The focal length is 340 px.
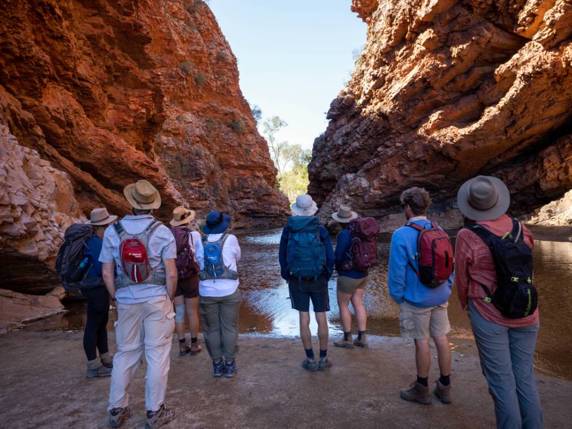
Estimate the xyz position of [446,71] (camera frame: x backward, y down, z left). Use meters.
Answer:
(-18.58, -8.03, -8.99)

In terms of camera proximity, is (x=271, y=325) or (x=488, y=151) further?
(x=488, y=151)

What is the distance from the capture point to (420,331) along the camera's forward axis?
2698 mm

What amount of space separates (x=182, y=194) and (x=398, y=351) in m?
24.6

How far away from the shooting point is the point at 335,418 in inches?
99.4

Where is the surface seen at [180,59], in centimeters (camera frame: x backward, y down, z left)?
(-2939, -1325, 898)

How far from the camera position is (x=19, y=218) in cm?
611

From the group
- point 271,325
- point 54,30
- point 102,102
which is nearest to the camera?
point 271,325

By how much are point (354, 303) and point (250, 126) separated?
33.1 meters

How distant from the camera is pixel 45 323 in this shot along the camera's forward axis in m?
5.97

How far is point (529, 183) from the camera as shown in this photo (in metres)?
18.5

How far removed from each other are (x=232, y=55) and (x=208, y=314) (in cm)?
3758

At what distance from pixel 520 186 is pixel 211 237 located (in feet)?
69.4

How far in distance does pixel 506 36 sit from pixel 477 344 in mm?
19664

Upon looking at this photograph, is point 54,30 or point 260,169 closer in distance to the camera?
point 54,30

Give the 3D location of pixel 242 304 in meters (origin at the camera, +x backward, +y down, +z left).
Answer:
(-7.08, 1.87, 0.90)

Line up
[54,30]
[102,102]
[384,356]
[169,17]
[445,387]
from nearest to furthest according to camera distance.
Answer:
[445,387]
[384,356]
[54,30]
[102,102]
[169,17]

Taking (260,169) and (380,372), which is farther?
(260,169)

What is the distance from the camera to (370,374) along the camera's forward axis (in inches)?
129

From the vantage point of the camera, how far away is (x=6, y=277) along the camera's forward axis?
20.8 ft

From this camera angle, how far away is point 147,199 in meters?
2.77

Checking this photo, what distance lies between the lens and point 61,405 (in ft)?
9.64

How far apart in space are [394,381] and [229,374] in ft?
5.21
